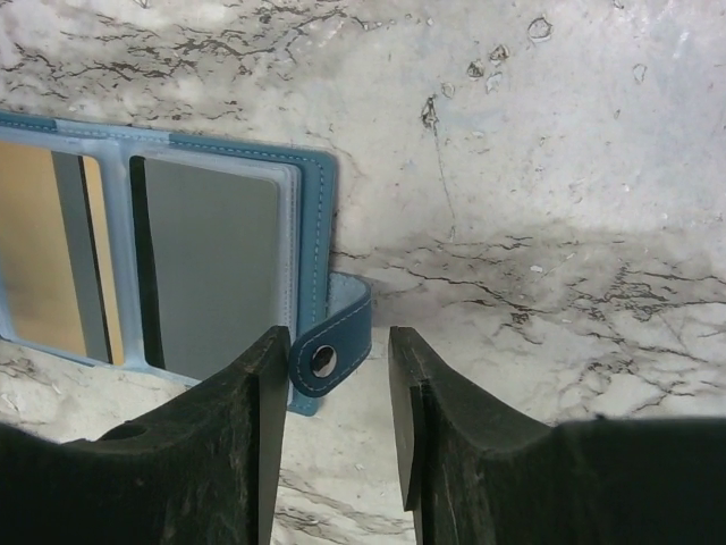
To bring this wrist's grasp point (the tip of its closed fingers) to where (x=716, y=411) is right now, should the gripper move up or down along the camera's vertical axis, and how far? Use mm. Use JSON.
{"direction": "down", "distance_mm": 26}

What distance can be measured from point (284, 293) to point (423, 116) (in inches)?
3.11

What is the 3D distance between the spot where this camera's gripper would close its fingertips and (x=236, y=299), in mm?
56

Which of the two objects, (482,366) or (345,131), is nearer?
(345,131)

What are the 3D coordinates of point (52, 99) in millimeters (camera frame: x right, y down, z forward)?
(-110, -61, 173)

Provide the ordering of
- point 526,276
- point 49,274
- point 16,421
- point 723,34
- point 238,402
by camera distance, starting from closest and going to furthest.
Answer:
point 238,402 < point 723,34 < point 526,276 < point 49,274 < point 16,421

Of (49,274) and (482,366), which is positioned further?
(49,274)

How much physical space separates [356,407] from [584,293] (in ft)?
0.309

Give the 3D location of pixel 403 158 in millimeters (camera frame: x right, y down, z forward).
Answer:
(12, -35, 152)

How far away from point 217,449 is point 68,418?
214 mm

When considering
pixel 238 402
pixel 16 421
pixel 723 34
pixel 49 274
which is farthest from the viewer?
pixel 16 421

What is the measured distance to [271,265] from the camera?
0.177 meters

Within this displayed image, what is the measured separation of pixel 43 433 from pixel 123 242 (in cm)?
13.2

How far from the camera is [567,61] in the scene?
0.432ft

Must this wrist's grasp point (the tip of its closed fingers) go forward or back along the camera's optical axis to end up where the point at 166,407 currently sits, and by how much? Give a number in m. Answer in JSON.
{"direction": "back", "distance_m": 0.062}

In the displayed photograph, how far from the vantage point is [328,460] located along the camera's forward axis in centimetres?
20.8

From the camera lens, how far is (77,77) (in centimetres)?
16.7

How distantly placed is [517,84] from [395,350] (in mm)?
81

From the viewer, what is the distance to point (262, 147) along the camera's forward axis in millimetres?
160

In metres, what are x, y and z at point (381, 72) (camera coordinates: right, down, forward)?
(0.005, -0.059, 0.144)

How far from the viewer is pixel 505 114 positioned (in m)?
0.140

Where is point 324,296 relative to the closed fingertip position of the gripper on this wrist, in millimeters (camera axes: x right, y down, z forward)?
(-7, -11, 26)

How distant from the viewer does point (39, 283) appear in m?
0.206

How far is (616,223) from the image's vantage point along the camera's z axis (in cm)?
14.4

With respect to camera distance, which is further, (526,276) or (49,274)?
(49,274)

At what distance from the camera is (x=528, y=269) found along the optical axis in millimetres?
156

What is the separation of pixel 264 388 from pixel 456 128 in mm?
92
